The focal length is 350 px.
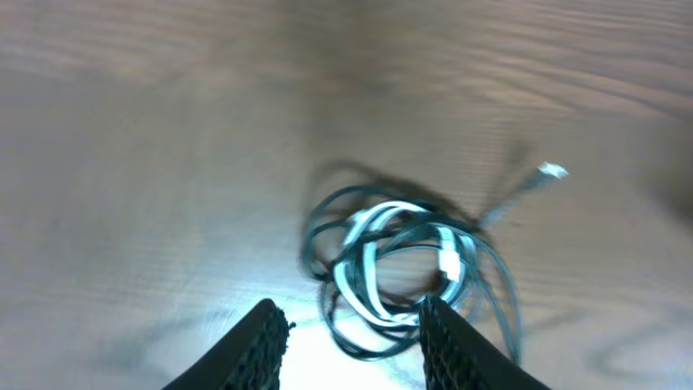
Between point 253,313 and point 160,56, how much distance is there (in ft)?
0.89

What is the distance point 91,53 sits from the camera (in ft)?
0.89

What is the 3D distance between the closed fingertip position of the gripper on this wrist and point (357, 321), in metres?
0.21

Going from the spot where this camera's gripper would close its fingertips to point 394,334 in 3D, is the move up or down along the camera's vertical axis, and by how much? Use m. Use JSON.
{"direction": "down", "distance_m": 0.082}

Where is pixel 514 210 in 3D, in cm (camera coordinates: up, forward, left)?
(-1.4, 30.7, -14.5)

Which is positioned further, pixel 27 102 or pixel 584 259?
pixel 584 259

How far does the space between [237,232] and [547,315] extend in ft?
0.91

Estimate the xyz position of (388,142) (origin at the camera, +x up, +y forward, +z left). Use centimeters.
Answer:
(4.4, 29.6, -3.3)

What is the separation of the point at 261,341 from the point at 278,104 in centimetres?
23.8

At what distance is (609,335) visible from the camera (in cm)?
31.4

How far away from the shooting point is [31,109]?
267 millimetres

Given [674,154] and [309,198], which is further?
[674,154]

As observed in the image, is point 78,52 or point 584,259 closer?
point 78,52

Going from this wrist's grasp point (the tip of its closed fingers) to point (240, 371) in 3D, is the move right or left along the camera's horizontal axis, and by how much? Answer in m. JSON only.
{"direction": "left", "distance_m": 0.019}

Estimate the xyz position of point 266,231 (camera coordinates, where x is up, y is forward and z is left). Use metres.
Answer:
(-0.029, 0.284, 0.066)

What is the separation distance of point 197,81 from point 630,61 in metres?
0.39

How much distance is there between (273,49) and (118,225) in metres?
0.19

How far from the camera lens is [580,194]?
0.31m

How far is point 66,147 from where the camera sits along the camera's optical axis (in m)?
0.27

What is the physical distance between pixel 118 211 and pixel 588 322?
1.343 ft

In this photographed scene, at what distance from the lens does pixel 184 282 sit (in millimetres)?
277

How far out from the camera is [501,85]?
30.8 cm

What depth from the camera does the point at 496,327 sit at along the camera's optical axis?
0.995 feet

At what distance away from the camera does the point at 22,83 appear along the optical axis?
0.874 ft

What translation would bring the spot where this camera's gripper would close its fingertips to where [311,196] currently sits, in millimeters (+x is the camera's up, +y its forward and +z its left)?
(32, 193, 30)
